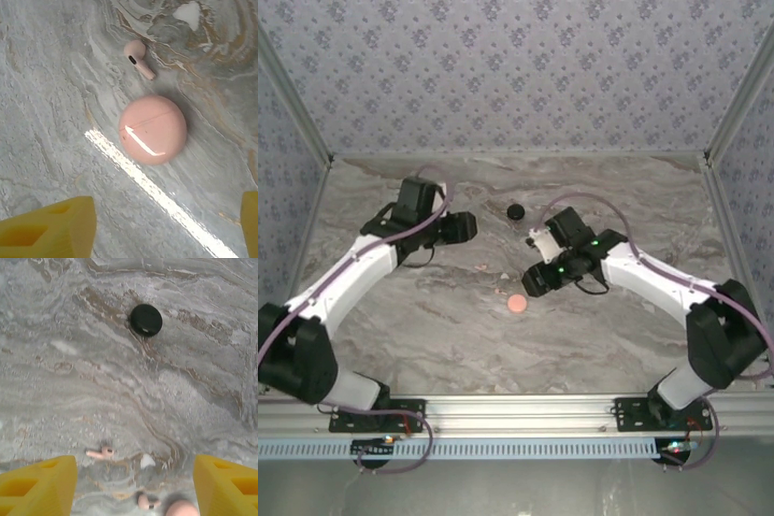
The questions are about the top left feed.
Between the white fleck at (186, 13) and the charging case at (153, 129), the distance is 8.8 centimetres.
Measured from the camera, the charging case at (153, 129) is 18.0 centimetres away.
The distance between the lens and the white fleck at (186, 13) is 19.5 centimetres.
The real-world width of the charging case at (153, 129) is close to 4.8 centimetres.
